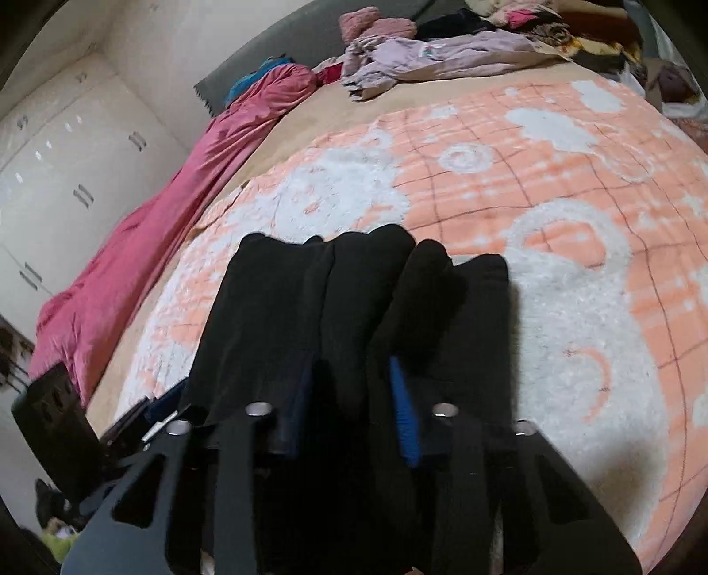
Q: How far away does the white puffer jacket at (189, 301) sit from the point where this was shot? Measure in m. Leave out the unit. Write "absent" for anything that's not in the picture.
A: absent
Q: Estimate the distance from the camera to the black garment at (354, 288). Measure in m. Leave out the unit. Write "absent" for anything that's not in the picture.
A: 0.151
